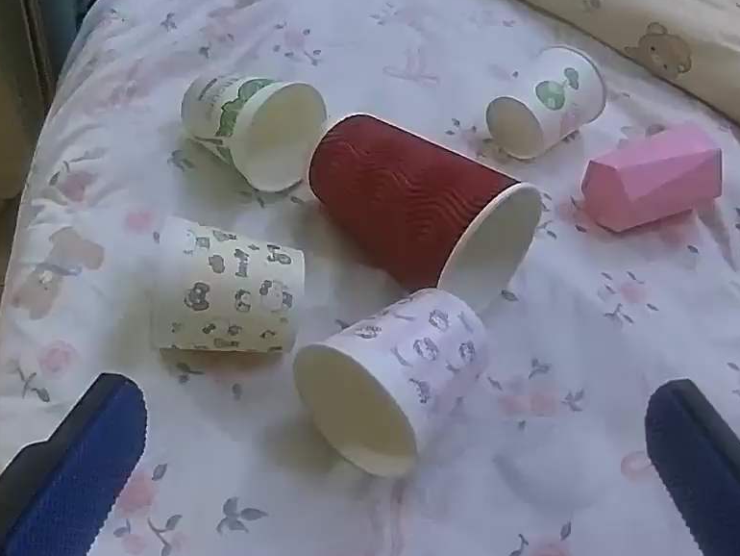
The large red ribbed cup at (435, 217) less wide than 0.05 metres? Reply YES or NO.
NO
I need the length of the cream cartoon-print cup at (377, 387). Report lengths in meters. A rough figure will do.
It's 0.09 metres long.
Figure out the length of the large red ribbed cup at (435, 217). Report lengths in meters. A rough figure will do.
I'd guess 0.13 metres.
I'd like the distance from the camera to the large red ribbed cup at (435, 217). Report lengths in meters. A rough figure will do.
About 0.29 metres from the camera.
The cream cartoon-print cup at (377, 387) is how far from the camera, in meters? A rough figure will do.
Approximately 0.22 metres.
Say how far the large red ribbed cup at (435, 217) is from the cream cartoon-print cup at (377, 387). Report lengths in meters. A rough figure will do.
Estimated: 0.10 metres.
